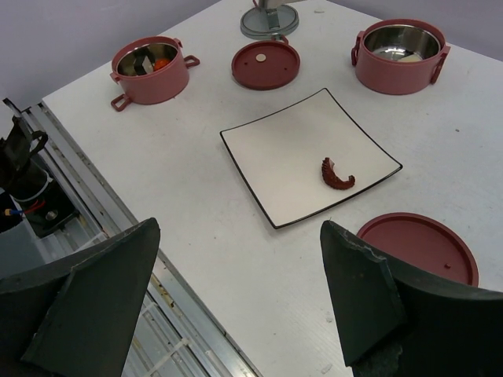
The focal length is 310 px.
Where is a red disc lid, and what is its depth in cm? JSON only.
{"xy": [411, 237], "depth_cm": 40.9}
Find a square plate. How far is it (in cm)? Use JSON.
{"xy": [278, 151], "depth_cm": 51.3}
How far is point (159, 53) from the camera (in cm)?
66.1
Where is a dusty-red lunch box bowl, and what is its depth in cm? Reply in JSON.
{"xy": [411, 46], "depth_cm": 59.1}
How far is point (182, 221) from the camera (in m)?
0.472
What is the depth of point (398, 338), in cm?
7.2
